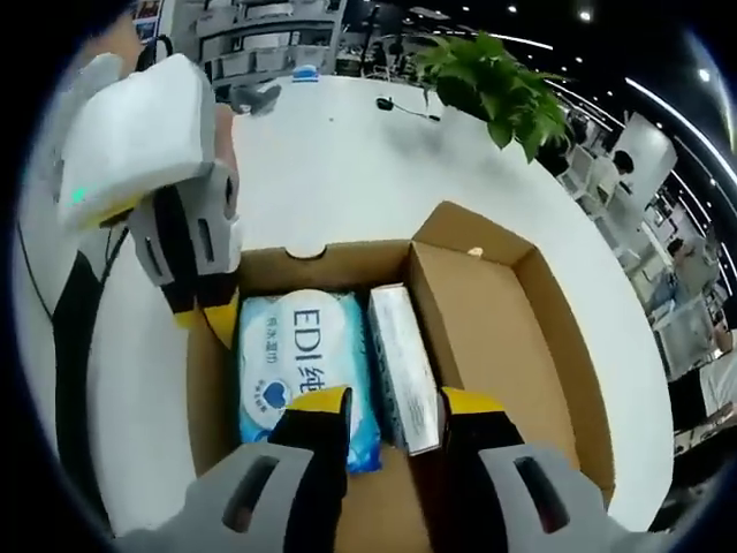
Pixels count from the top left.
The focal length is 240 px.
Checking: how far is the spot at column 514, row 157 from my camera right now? About 708 mm
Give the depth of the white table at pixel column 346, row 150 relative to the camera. About 423 mm
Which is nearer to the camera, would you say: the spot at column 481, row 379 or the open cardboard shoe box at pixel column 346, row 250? The spot at column 481, row 379
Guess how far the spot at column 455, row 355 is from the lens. About 130 mm
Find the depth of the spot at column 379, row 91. About 876 mm
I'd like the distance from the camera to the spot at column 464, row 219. About 174 mm
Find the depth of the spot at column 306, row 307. About 161 mm
